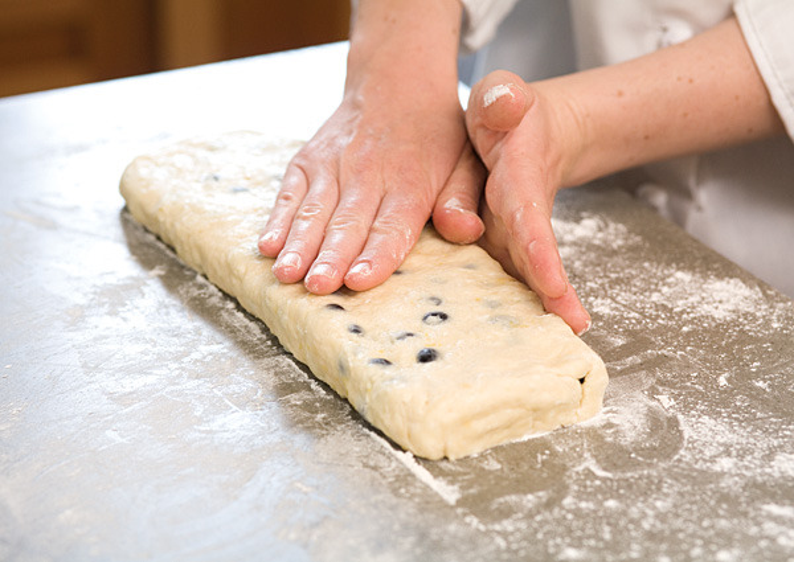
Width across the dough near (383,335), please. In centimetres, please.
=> 11.2 cm
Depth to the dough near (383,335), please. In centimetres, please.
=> 84.6 cm
